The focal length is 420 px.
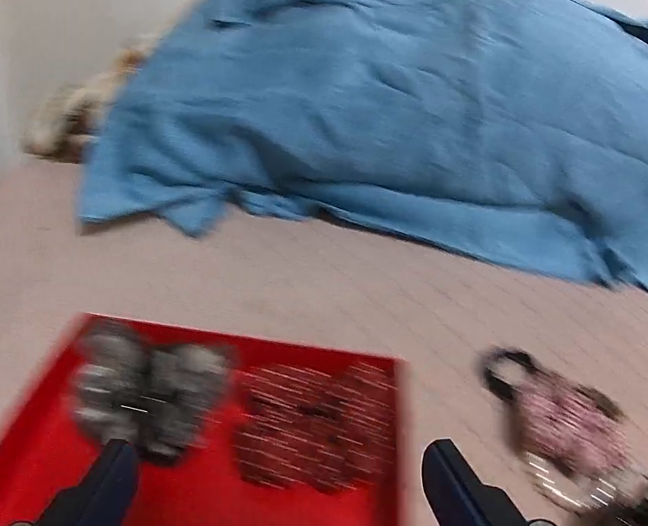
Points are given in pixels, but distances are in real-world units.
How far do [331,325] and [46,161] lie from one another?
2.081 feet

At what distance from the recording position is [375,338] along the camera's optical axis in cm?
33.7

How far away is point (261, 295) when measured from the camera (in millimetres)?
374

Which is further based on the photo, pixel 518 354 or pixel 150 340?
pixel 518 354

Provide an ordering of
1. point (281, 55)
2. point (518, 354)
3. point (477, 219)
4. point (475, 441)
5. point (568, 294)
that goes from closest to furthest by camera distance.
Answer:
point (475, 441) < point (518, 354) < point (568, 294) < point (477, 219) < point (281, 55)

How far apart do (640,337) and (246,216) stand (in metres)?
0.49

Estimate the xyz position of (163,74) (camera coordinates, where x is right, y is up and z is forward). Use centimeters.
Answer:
(-23.2, 29.6, 56.3)

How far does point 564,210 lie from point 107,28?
3.045 ft

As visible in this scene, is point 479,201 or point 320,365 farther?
point 479,201

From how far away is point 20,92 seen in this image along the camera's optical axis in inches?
32.52

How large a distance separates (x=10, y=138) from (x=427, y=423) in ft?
3.90

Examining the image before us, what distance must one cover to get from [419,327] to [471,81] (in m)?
0.31

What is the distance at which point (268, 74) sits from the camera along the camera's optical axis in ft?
1.74

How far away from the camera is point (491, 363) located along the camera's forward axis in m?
0.32

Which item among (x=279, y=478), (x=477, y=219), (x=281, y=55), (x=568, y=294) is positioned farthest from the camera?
(x=281, y=55)

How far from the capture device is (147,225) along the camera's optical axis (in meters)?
0.46

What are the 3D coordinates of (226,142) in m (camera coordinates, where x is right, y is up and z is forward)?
(-0.116, 0.151, 0.498)

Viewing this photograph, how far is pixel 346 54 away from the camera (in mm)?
528

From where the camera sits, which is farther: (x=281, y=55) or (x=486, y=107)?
(x=281, y=55)

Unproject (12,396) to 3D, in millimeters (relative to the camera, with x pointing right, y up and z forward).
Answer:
(-232, -92, 241)

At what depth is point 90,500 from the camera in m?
0.07

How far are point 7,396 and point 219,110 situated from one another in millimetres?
397

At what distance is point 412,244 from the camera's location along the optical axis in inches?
18.78
